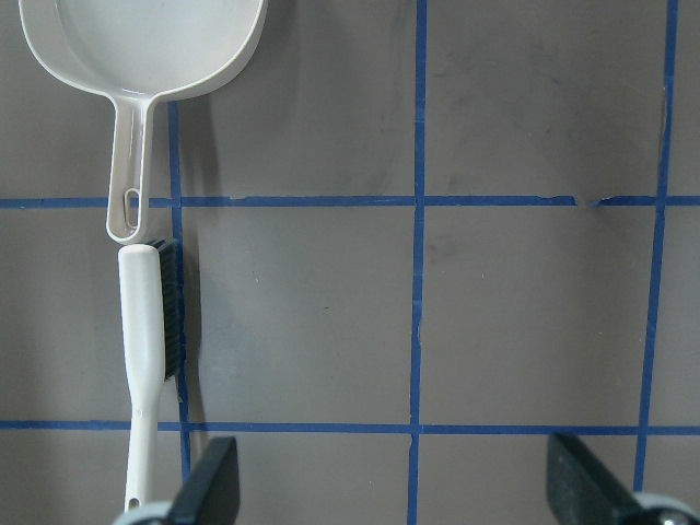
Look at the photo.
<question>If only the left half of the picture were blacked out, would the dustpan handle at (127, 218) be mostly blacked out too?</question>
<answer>yes</answer>
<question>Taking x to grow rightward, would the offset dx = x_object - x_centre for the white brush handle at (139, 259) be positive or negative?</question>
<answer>negative</answer>
